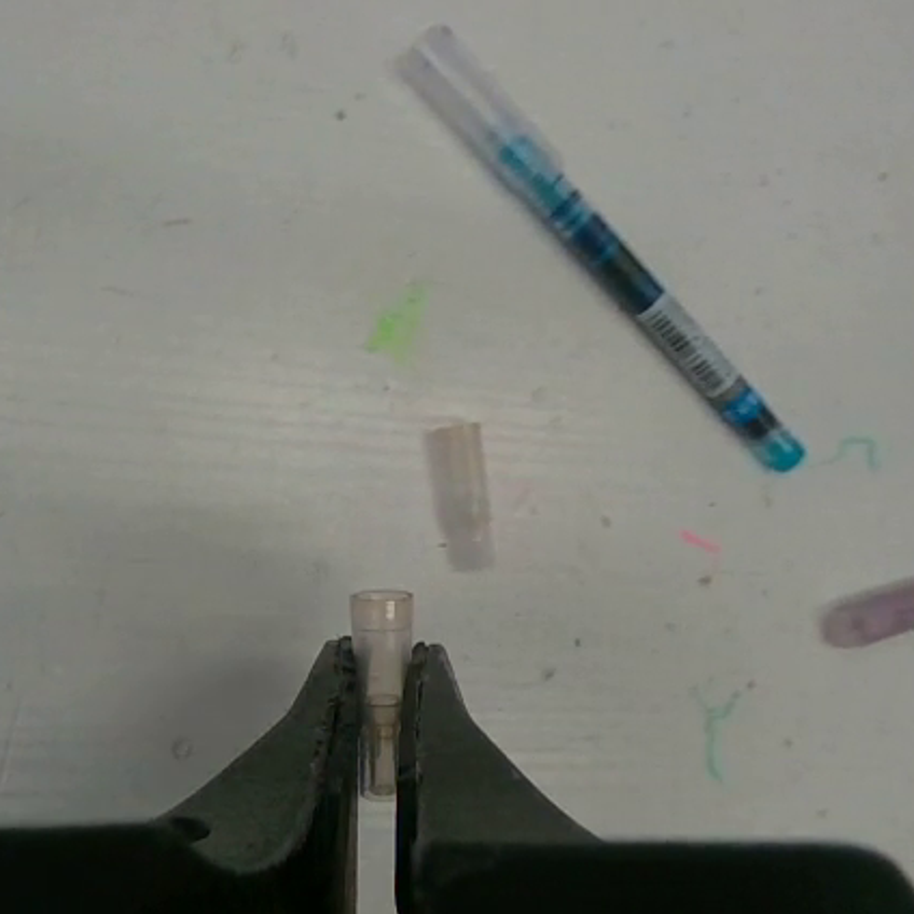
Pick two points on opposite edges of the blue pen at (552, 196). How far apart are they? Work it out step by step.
Physical size ≈ 14.2 cm
Edges: (416, 42), (792, 467)
Size in the image = sqrt((792 - 416)^2 + (467 - 42)^2) = 567 px
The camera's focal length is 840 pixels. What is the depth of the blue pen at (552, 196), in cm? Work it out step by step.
Depth = focal length * physical size / size in the image = 840 * 14.2 / 567 = 21.0 cm
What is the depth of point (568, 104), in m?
0.210
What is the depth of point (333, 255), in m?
0.188
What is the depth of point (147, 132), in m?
0.175
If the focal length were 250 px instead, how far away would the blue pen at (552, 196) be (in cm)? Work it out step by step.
Depth = focal length * physical size / size in the image = 250 * 14.2 / 567 = 6.3 cm
